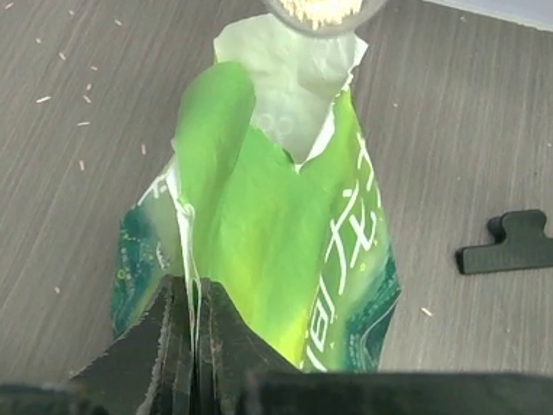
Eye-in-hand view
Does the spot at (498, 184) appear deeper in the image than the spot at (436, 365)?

yep

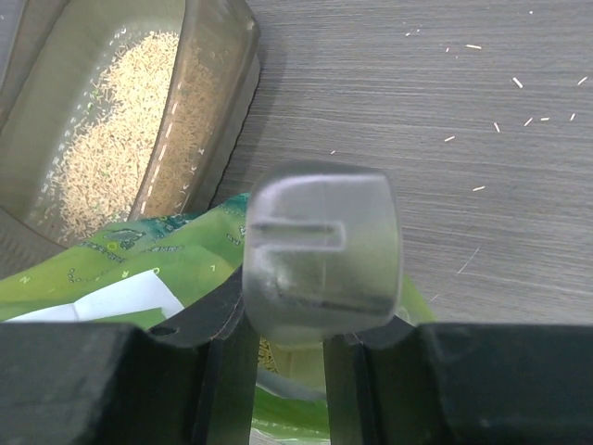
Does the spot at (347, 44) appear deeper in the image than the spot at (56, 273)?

yep

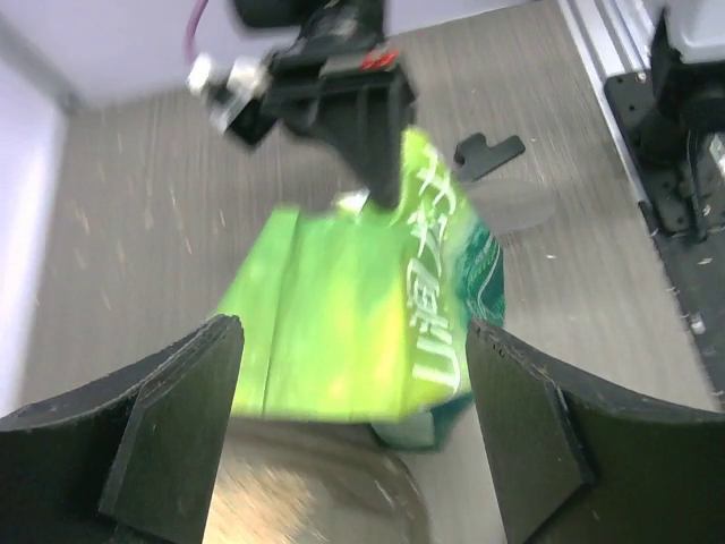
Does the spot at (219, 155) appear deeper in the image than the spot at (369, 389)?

yep

